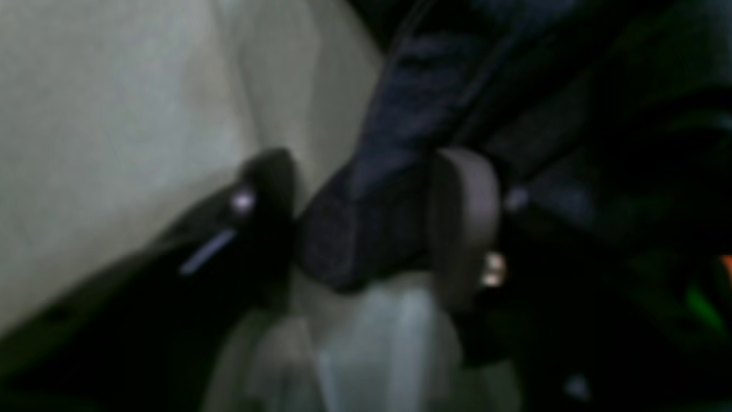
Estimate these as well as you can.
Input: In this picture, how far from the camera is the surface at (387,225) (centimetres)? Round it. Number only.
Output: 10
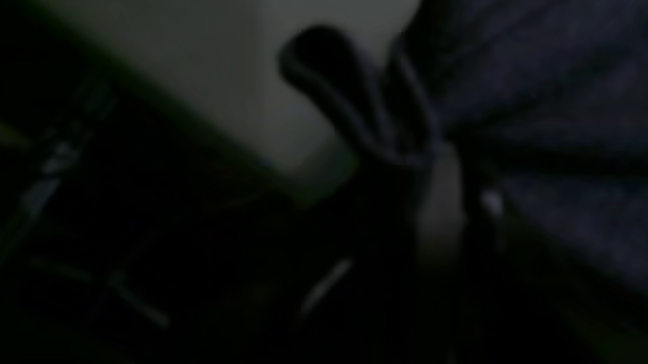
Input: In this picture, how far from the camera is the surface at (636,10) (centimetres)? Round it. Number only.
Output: 19
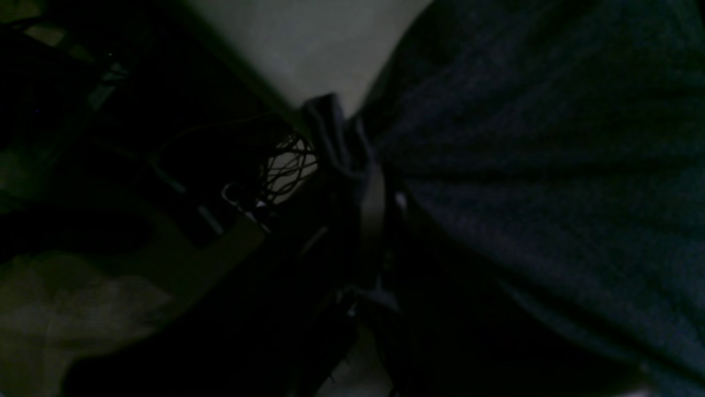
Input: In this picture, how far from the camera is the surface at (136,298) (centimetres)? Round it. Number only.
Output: 78
